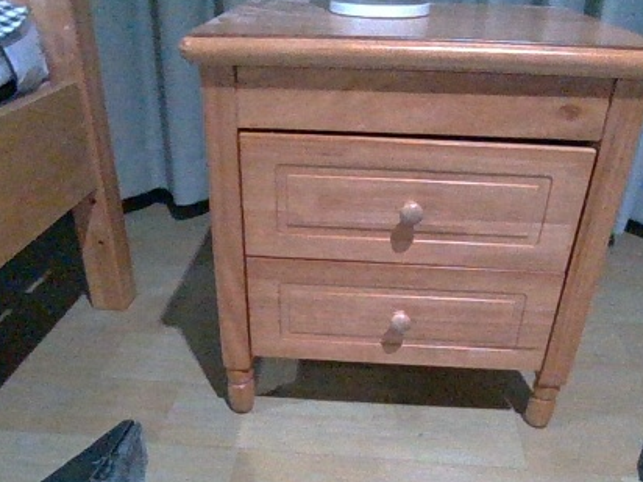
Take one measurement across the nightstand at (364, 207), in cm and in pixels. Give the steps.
True span: about 42.6 cm
Edges: (211, 200), (614, 220)
Apparent span = sqrt((614 - 211)^2 + (220 - 200)^2) = 403 px
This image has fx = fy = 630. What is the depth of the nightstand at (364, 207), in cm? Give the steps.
Depth = focal length * true span / apparent span = 630 * 42.6 / 403 = 66.6 cm
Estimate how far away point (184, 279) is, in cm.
114.9
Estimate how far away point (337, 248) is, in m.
0.69
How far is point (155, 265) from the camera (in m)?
1.18
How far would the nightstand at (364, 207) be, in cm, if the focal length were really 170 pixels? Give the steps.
Depth = focal length * true span / apparent span = 170 * 42.6 / 403 = 18.0 cm
